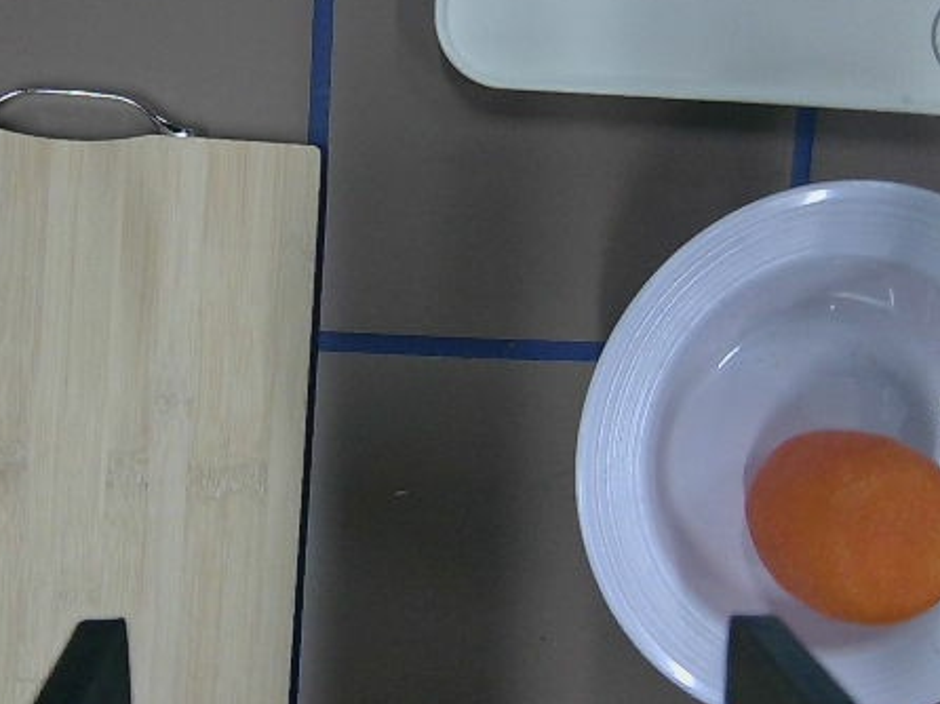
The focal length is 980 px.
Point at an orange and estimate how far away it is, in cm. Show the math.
Location: (858, 525)
Endpoints: (804, 602), (912, 449)
Apparent size = √((912 - 804)² + (602 - 449)²) = 187 px
Actual size ≈ 8.3 cm
Distance = focal length · actual size / apparent size = 980 · 8.3 / 187 = 43.5 cm
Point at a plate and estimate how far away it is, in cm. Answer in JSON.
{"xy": [835, 304], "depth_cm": 46.1}
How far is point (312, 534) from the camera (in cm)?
48.8
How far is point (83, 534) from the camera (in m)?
0.476
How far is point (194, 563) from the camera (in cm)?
48.0
